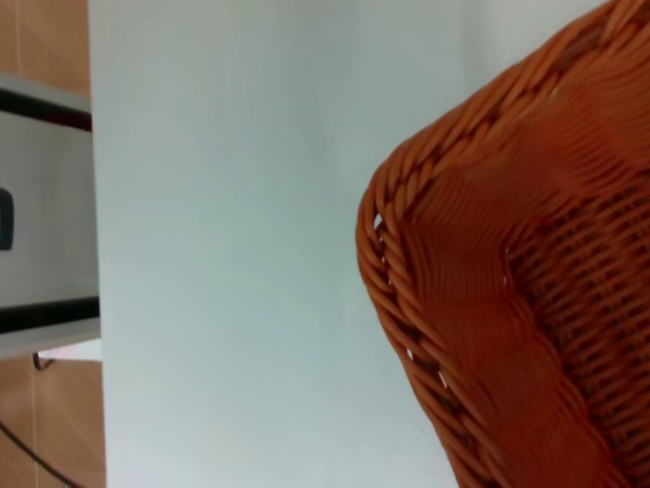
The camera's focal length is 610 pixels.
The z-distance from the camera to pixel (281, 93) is thirty centimetres.
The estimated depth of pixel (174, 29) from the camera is thirty-one centimetres.
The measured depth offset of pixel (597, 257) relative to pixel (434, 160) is six centimetres.
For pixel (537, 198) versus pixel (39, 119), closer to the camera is pixel (537, 198).
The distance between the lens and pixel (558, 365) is twenty-four centimetres.
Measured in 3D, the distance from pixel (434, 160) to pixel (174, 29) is nineteen centimetres.
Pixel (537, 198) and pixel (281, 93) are thirteen centimetres apart.
